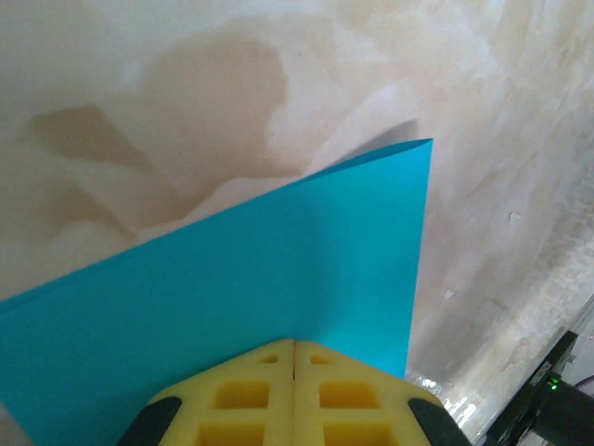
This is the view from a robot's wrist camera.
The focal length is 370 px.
[request] checking depth order, the spot at (70, 388) or the spot at (251, 326) nearer the camera? Return JSON.
[reply] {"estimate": "spot at (70, 388)"}
[request] Depth of the sheet located at (278, 269) from the viewer? Answer in cm. Return JSON.
[reply] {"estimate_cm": 7.9}
[request] How much distance lies between the sheet located at (278, 269) and the spot at (230, 376), point to point? Answer in cm. Return JSON.
[reply] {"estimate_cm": 2.4}
[request] Is the spot at (230, 376) less than 3 centimetres away from where the picture was taken? Return JSON.
[reply] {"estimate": false}
